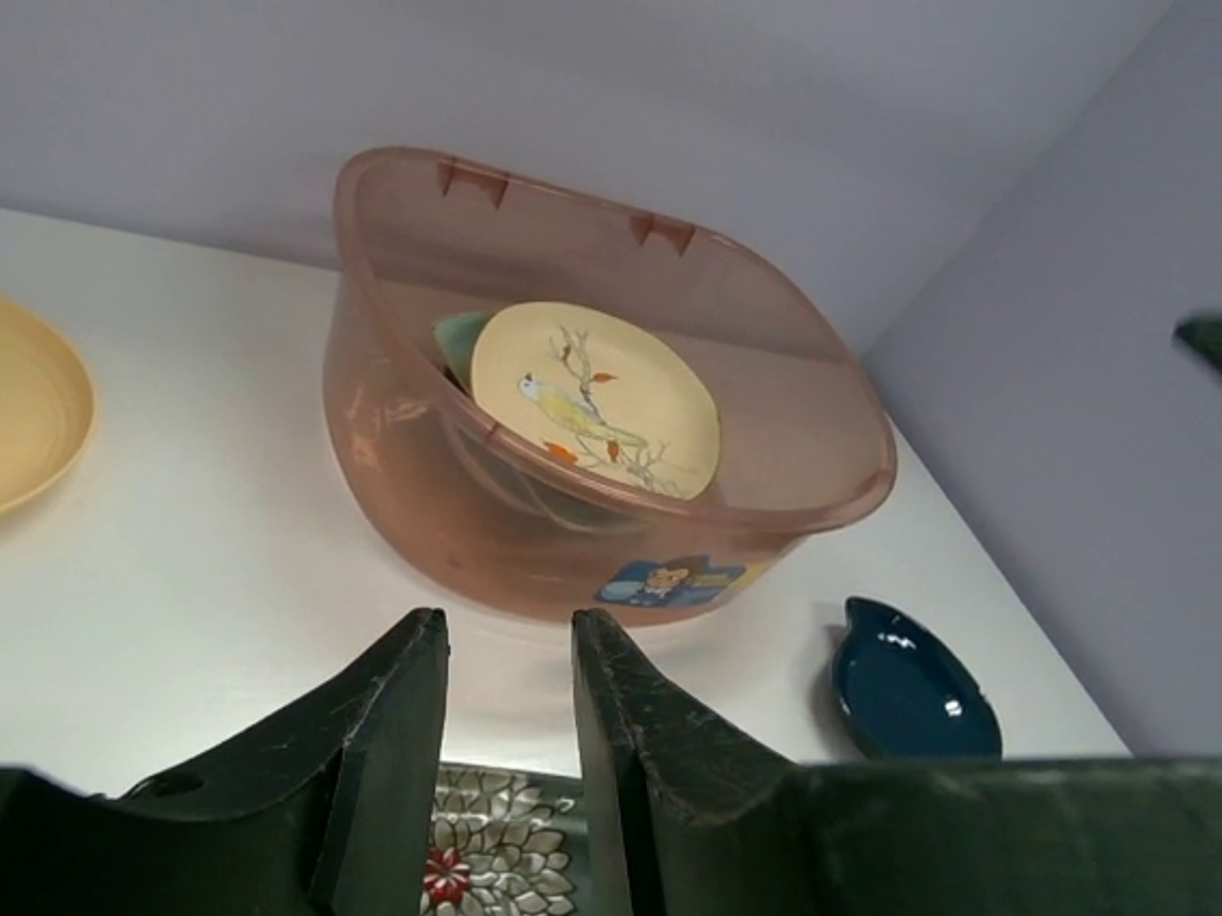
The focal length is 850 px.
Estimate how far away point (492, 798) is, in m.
0.451
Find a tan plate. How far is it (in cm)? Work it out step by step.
Position in the image: (572, 378)
Edges: (474, 348), (717, 436)
Size in the image = sqrt((717 - 474)**2 + (436 - 348)**2) = 258 px
Real size ~ 19.1 cm
Distance = focal length * real size / size in the image = 850 * 19.1 / 258 = 62.9 cm
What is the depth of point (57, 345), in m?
0.515
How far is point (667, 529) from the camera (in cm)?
47.2
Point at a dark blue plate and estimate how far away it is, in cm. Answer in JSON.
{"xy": [908, 695], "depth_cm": 64.9}
